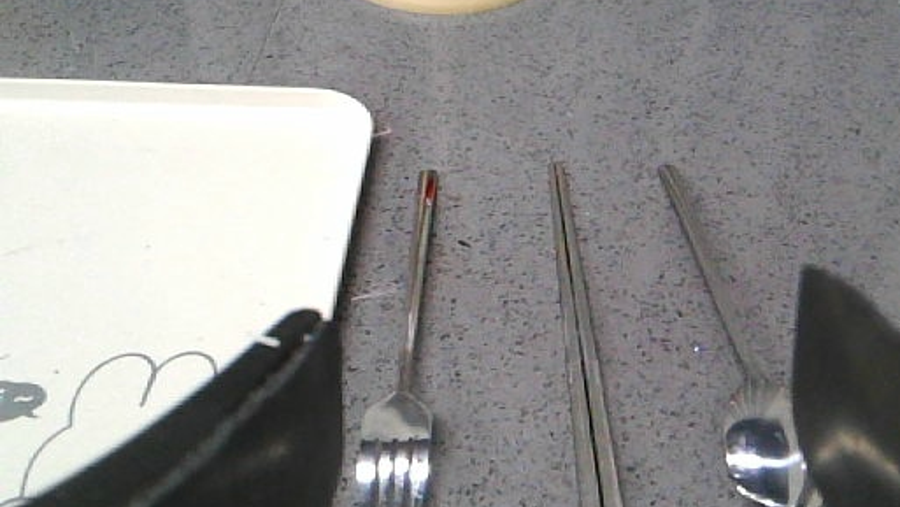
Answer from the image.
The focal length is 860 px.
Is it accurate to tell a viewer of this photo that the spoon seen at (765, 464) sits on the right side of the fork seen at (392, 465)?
Yes
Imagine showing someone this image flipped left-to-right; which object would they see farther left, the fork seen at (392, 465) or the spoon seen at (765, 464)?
The spoon
